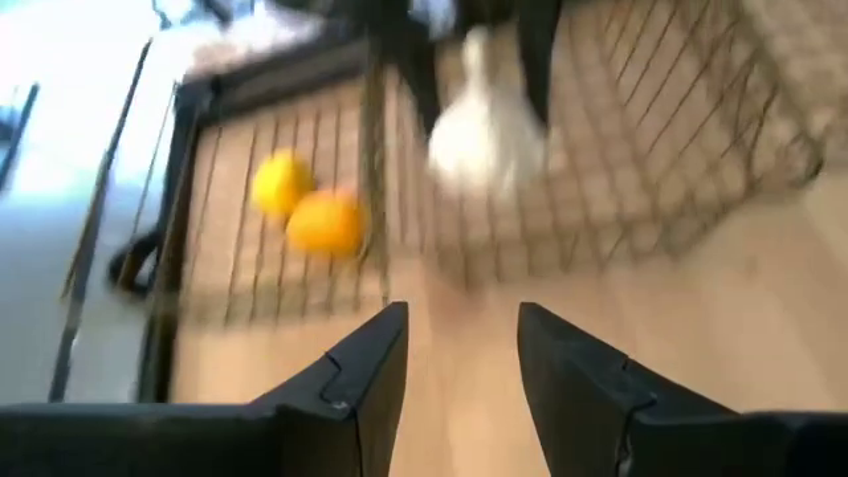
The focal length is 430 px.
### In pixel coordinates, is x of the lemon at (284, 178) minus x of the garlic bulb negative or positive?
Negative

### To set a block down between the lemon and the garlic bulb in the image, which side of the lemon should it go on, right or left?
Right

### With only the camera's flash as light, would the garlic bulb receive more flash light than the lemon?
Yes

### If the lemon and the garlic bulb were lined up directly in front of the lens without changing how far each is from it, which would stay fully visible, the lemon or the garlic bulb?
The garlic bulb

